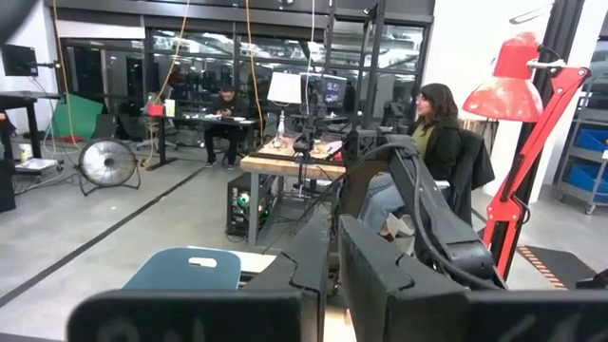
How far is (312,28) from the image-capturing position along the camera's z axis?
183.18 inches

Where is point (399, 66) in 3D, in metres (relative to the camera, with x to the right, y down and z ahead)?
(1.480, -1.708, 4.851)

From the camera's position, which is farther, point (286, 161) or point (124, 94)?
point (124, 94)

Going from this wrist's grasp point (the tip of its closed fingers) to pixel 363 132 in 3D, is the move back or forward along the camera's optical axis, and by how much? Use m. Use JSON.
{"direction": "forward", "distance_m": 0.416}

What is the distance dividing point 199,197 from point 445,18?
416.8cm

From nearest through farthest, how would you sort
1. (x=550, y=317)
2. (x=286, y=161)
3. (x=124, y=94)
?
(x=550, y=317) < (x=286, y=161) < (x=124, y=94)

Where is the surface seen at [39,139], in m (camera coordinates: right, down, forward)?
(-3.229, -0.422, 3.685)

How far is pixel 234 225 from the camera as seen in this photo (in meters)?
2.622

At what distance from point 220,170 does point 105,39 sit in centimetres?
282.6

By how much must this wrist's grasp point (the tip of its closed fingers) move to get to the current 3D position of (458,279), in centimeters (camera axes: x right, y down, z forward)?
(15.9, 9.8, 23.0)

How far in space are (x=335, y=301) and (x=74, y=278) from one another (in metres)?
2.093

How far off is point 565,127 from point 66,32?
299.97 inches

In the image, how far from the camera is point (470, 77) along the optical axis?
165.44 inches

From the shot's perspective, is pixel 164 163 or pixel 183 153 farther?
pixel 183 153

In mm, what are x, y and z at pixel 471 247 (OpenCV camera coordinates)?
(194, 86, 358)

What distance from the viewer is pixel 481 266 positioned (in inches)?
13.84

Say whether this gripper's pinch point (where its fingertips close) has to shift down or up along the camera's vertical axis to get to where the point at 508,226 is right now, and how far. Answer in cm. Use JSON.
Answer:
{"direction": "down", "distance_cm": 7.4}

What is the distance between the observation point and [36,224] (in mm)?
2643

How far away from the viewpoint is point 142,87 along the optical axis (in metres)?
4.990

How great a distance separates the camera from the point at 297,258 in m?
0.072

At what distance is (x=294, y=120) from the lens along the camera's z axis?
262.2cm

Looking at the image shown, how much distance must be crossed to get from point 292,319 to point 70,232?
325.2 cm

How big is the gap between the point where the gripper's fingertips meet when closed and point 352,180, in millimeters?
453

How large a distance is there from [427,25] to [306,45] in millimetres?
1865

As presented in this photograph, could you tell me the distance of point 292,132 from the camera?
2.721 meters

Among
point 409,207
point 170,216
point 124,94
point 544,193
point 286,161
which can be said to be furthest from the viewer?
point 124,94

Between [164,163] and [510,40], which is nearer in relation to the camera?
[510,40]
